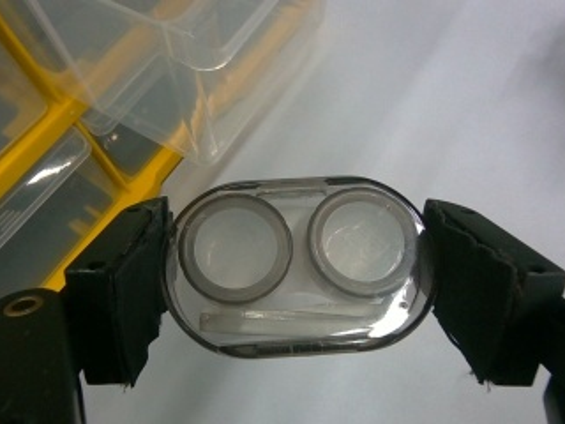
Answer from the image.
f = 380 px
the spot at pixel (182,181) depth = 30.7 centimetres
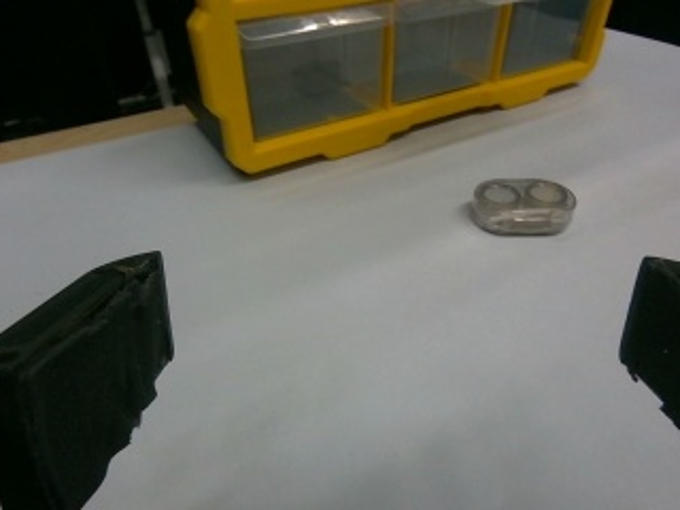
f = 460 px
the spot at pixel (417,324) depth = 23.7 centimetres
